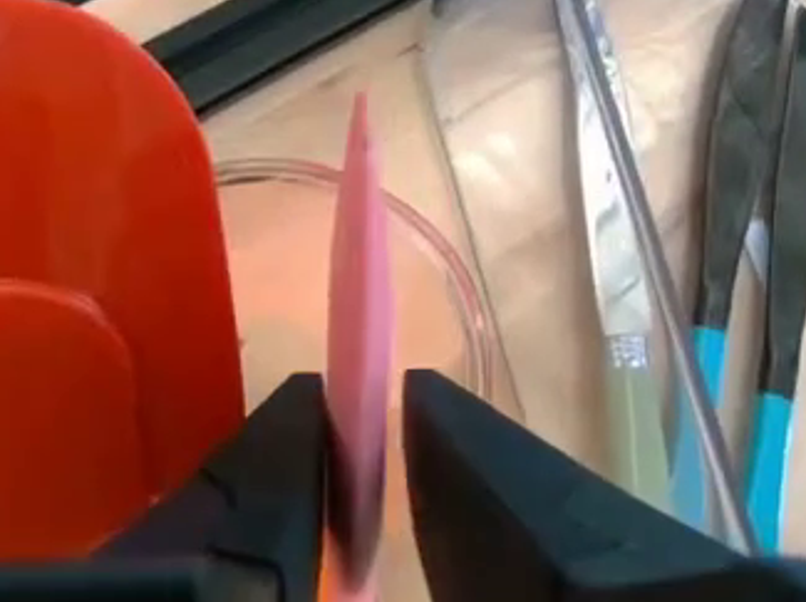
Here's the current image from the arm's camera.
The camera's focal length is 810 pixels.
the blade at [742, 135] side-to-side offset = right by 13.0 centimeters
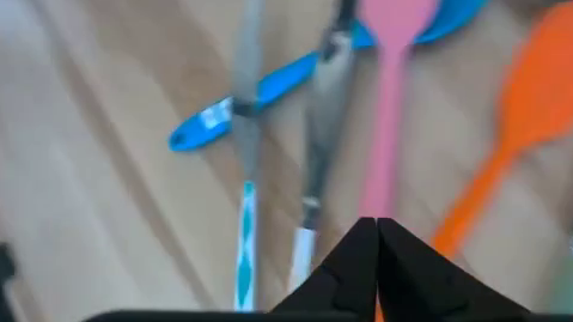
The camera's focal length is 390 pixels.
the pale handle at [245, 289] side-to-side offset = left by 6.2 centimeters
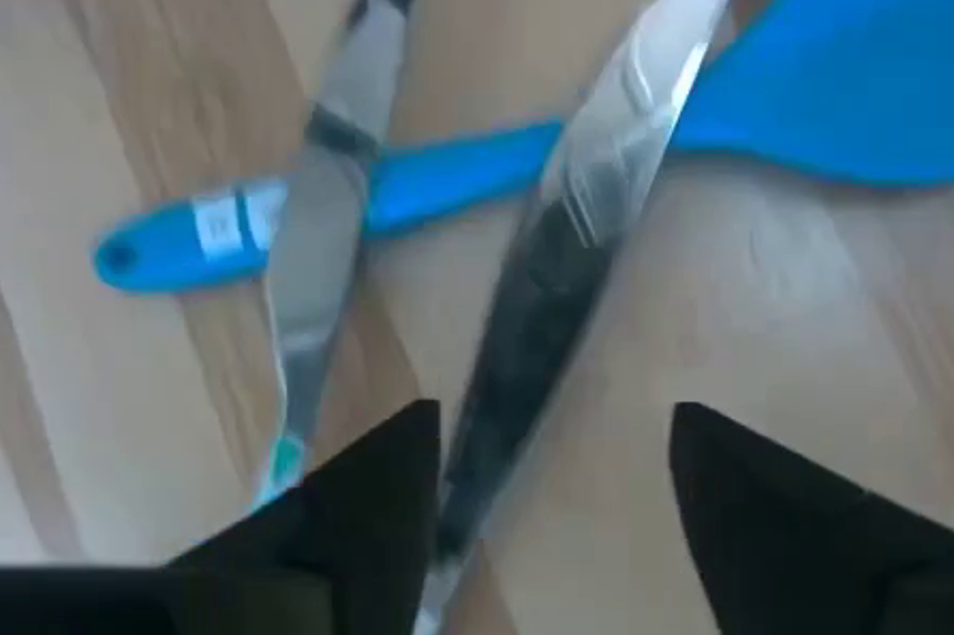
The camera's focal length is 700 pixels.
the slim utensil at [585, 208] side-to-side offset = right by 0.6 centimeters
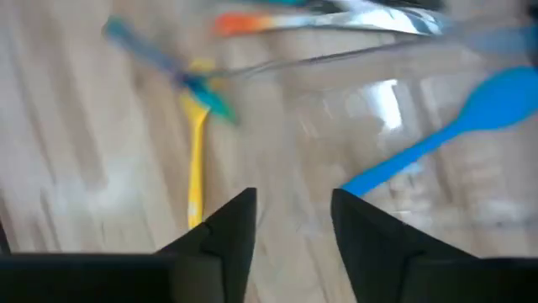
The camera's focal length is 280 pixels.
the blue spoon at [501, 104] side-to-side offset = right by 19.3 centimeters
